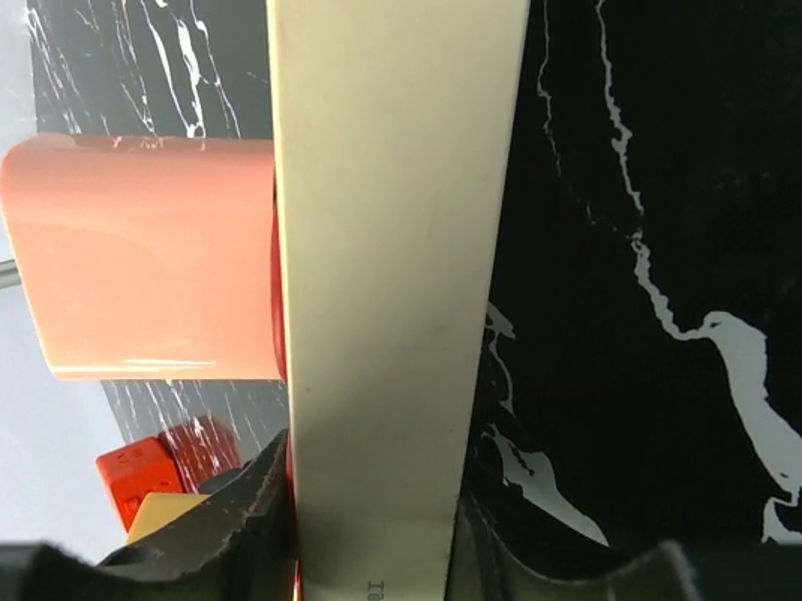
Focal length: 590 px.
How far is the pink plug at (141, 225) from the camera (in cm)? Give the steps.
True size: about 4.2 cm
Endpoints: (141, 137), (141, 378)
Size in pixels = 378 - 137 = 241 px
Depth = focal length * true size / size in pixels = 590 * 4.2 / 241 = 10.3 cm
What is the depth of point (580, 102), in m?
0.091
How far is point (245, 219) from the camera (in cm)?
9.4
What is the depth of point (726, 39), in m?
0.072
